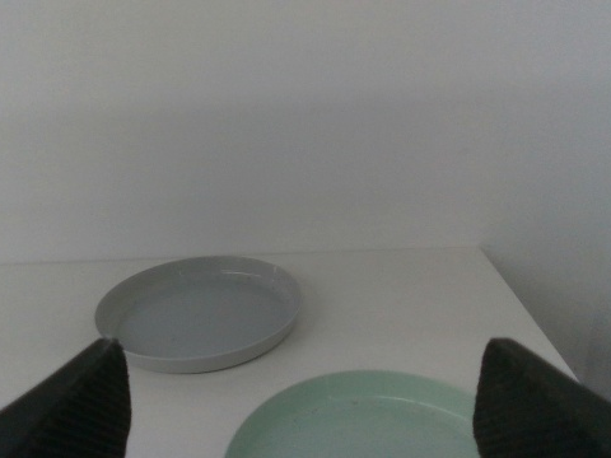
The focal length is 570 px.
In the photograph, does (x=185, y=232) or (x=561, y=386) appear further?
(x=185, y=232)

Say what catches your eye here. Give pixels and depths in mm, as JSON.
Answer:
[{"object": "grey bowl", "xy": [199, 312], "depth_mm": 536}, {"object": "green bowl", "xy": [360, 414], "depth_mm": 398}]

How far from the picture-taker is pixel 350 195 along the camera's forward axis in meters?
0.64

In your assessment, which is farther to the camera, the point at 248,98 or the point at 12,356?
the point at 248,98

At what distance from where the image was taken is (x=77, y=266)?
2.070ft

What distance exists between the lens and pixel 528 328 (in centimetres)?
50.8

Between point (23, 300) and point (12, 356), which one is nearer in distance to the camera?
point (12, 356)

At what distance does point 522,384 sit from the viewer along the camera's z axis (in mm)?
102

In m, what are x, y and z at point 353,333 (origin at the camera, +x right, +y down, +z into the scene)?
(0.041, 0.091, 0.501)

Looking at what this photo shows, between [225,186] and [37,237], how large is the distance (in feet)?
0.73

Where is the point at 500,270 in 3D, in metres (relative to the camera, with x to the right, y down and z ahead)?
(0.224, 0.048, 0.681)

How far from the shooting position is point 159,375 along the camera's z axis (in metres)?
0.45

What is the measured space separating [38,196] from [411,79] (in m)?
0.42

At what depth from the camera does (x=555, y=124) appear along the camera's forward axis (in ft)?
2.04

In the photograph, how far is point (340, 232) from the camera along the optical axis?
65.3 cm

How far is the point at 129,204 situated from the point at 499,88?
0.41m

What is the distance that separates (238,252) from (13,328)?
248mm

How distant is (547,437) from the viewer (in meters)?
0.09
